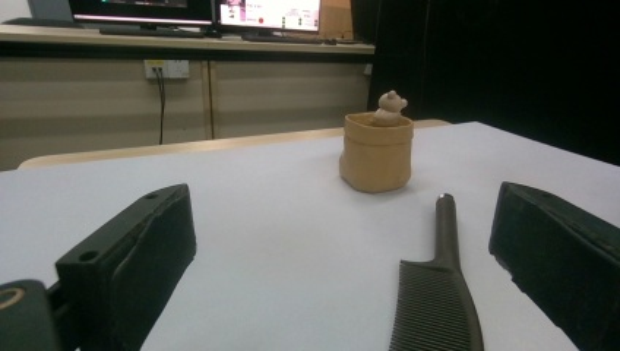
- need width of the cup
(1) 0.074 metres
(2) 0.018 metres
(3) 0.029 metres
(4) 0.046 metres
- 1
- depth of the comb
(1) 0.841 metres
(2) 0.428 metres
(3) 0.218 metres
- 3
